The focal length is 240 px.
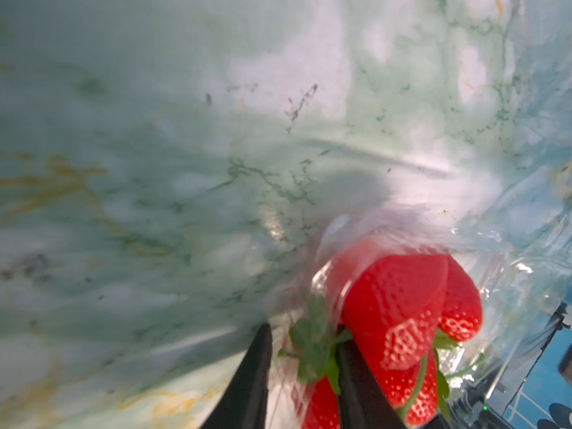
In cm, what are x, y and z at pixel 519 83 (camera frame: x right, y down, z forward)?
(11.7, -6.1, 11.0)

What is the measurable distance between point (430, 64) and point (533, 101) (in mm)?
93

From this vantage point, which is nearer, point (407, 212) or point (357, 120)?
point (357, 120)

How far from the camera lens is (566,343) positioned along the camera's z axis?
459 mm

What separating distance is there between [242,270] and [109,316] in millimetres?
37

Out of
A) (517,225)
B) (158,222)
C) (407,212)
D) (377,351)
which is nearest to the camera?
(158,222)

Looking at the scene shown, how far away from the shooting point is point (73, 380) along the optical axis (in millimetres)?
73

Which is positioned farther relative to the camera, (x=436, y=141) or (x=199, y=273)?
(x=436, y=141)

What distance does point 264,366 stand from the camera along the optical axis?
8.1 cm

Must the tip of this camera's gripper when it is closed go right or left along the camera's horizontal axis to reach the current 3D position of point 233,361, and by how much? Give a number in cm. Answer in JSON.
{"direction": "left", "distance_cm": 2.6}

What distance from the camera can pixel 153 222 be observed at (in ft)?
0.213

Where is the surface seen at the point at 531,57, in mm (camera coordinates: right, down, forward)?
(119, -71, 106)

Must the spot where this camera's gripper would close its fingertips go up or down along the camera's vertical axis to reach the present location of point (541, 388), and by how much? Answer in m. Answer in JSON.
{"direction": "down", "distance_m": 0.305}

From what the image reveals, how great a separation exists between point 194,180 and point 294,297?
0.199 feet

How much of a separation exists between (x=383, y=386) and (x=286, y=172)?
0.086 m

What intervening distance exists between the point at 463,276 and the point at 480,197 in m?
0.057

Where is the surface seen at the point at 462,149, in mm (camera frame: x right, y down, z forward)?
(86, -30, 110)

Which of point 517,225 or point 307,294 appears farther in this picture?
point 517,225

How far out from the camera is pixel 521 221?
0.180m

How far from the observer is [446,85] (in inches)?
3.52

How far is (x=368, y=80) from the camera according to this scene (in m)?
0.074

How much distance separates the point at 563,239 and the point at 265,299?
367 mm

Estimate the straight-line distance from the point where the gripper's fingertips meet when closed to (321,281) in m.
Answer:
0.022

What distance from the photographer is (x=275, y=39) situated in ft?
0.194

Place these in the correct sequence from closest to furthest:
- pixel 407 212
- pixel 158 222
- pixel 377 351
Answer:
pixel 158 222, pixel 377 351, pixel 407 212

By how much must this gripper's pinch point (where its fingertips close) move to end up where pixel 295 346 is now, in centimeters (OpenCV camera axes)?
(-0.1, 0.5, 0.4)

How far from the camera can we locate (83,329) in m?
0.069
